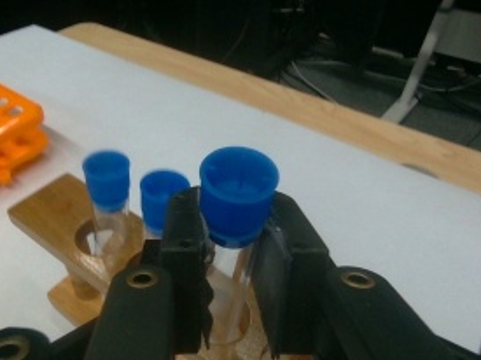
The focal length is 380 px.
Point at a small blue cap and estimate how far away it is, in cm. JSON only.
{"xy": [163, 182], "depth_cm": 12.2}
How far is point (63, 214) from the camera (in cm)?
16.9
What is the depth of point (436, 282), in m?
0.242
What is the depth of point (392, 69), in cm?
185.0
